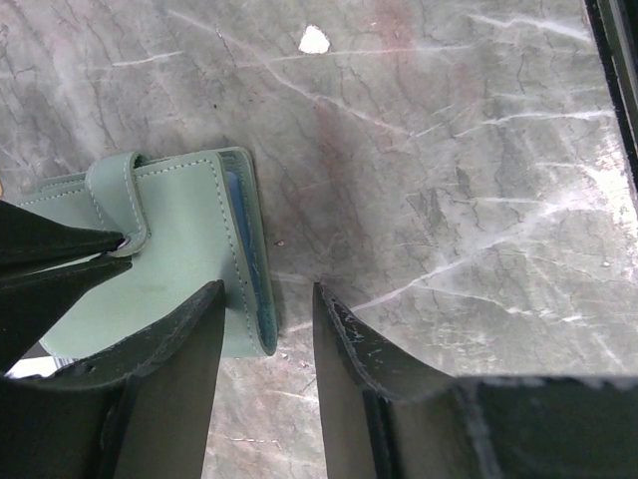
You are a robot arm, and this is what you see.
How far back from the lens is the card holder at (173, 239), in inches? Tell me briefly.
Along the camera's viewing axis, the card holder at (173, 239) is 5.9 inches out.

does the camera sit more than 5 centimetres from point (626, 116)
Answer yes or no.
Yes

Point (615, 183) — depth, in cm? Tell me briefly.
Along the camera's viewing axis, point (615, 183) is 12.8 centimetres out.

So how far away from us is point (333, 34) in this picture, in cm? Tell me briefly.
The estimated depth of point (333, 34) from the camera is 13.8 centimetres.

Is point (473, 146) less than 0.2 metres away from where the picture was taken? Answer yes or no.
Yes

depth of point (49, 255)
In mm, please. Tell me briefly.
The range from the camera to point (49, 255) is 118 millimetres.

